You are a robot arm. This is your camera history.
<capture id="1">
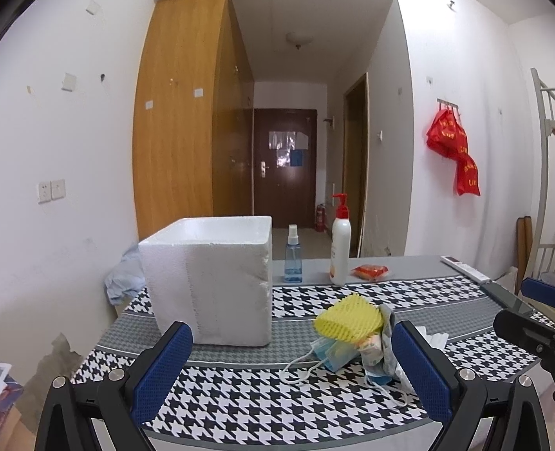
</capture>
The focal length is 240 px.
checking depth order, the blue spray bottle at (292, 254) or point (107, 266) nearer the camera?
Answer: For the blue spray bottle at (292, 254) versus point (107, 266), closer to the camera is the blue spray bottle at (292, 254).
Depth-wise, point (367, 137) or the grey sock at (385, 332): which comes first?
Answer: Of point (367, 137) and the grey sock at (385, 332), the one in front from the camera's view is the grey sock at (385, 332).
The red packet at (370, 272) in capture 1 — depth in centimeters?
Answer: The range from the camera to the red packet at (370, 272) in capture 1 is 53.0 centimeters.
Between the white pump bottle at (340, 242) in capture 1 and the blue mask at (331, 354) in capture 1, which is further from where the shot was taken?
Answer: Measured from the camera, the farther of the blue mask at (331, 354) in capture 1 and the white pump bottle at (340, 242) in capture 1 is the white pump bottle.
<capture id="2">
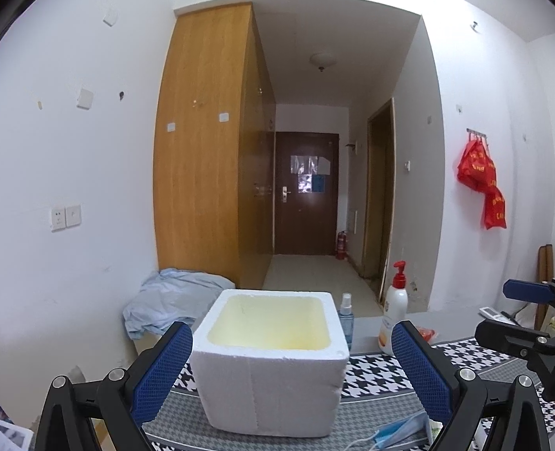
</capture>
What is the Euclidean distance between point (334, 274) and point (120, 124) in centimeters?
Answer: Point (334, 274) and point (120, 124) sit about 287.6 centimeters from each other.
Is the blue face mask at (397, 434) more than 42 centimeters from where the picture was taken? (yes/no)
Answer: no
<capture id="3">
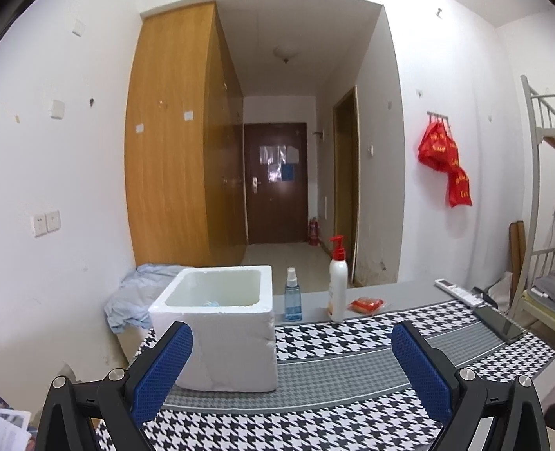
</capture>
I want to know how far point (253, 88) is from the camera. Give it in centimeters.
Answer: The depth of point (253, 88) is 337.9 centimeters.
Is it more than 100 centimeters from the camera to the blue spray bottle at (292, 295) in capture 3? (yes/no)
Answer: no
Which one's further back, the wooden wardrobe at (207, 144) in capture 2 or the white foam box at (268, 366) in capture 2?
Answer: Of the wooden wardrobe at (207, 144) in capture 2 and the white foam box at (268, 366) in capture 2, the one farther from the camera is the wooden wardrobe.
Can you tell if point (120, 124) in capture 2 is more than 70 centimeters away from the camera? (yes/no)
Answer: yes
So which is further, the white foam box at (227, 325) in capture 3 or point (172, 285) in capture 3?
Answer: Between point (172, 285) in capture 3 and the white foam box at (227, 325) in capture 3, the one that lies farther from the camera is point (172, 285) in capture 3.
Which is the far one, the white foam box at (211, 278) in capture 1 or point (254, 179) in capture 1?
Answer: Of the white foam box at (211, 278) in capture 1 and point (254, 179) in capture 1, the more remote from the camera is point (254, 179) in capture 1.
